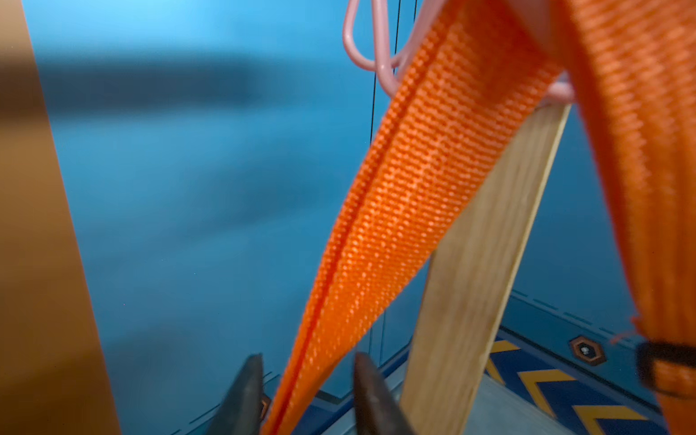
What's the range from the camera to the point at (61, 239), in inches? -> Roughly 7.3 inches from the viewpoint.
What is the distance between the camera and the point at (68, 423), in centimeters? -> 22.2 centimeters or so.
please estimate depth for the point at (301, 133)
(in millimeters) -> Close to 309 millimeters.
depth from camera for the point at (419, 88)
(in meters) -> That's 0.068 meters.
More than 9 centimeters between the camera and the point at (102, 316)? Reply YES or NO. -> YES
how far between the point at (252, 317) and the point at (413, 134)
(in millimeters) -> About 312 millimeters.
